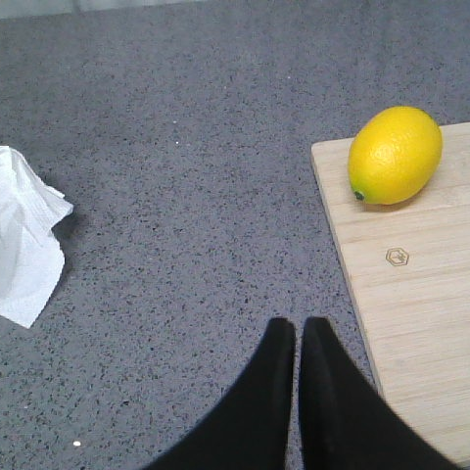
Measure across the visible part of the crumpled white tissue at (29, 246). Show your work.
True span: about 13.4 cm
Endpoints: (29, 165), (29, 327)
Span in pixels = 327 - 165 = 162 px
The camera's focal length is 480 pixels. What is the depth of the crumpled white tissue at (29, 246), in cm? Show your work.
Distance from the camera = focal length * true span / span in pixels = 480 * 13.4 / 162 = 39.7 cm
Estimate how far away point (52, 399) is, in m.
0.32
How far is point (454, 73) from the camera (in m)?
0.55
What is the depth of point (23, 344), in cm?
34.3
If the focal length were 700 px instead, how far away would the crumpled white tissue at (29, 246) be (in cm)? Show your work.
Distance from the camera = focal length * true span / span in pixels = 700 * 13.4 / 162 = 57.9 cm
